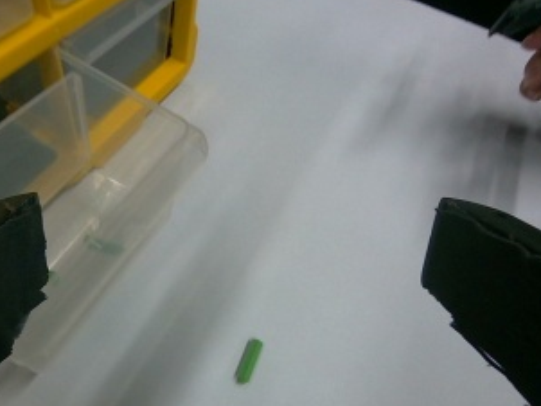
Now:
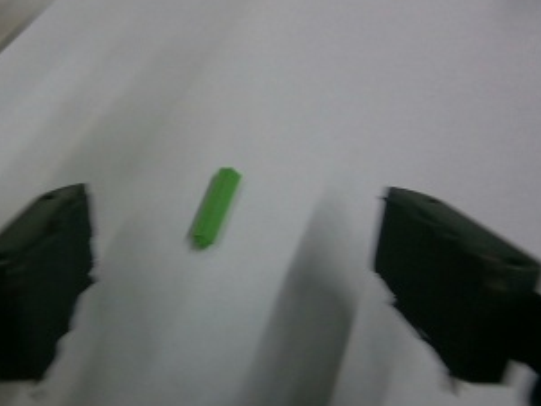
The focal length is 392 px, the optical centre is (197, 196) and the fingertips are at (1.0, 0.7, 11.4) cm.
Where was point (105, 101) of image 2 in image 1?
[192, 291]
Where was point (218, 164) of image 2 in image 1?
[250, 334]
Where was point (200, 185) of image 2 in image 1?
[240, 346]
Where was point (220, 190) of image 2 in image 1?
[252, 352]
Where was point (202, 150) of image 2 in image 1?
[241, 322]
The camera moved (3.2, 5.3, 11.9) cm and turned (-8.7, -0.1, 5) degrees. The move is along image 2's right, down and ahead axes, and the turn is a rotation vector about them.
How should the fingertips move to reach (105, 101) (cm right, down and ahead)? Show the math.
Match in image 1: (192, 291)
Lens distortion: small
With the camera's turn undone = (192, 291) rotated by (8.7, 0.1, -5) degrees = (198, 230)
Parallax in y = 230 − 101 = 129 px
Pixels from centre = 230 − 196 = 34 px
Depth = (focal length × move down − pixels from centre × move ahead) ÷ parallax = (392 × 5.3 − 34 × 11.9) ÷ 129 = (2077.6 − 404.6) ÷ 129 = 1673 ÷ 129 = 13.0 cm
Right of the camera = (x − centre x) × depth ÷ focal length = (105 − 197) × 13.0 ÷ 392 = -3.1 cm
Down from the camera = (y − centre y) × depth ÷ focal length = (101 − 196) × 13.0 ÷ 392 = -3.2 cm
From the fingertips = (right, down, depth) − fingertips = (-3.1, -3.2, 13.0) − (1.0, 0.7, 11.4) = (-4.1, -3.9, 1.6) cm
Would closing now pinch that exact spot? no
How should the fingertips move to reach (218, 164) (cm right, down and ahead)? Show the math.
Match in image 1: (250, 334)
Lens distortion: small
With the camera's turn undone = (250, 334) rotated by (8.7, 0.1, -5) degrees = (257, 265)
Parallax in y = 265 − 164 = 101 px
Pixels from centre = 265 − 196 = 69 px
Depth = (focal length × move down − pixels from centre × move ahead) ÷ parallax = (392 × 5.3 − 69 × 11.9) ÷ 101 = (2077.6 − 821.1) ÷ 101 = 1256.5 ÷ 101 = 12.4 cm
Right of the camera = (x − centre x) × depth ÷ focal length = (218 − 197) × 12.4 ÷ 392 = 0.7 cm
Down from the camera = (y − centre y) × depth ÷ focal length = (164 − 196) × 12.4 ÷ 392 = -1.0 cm
From the fingertips = (right, down, depth) − fingertips = (0.7, -1.0, 12.4) − (1.0, 0.7, 11.4) = (-0.3, -1.7, 1.0) cm
Would closing now pinch that exact spot? no
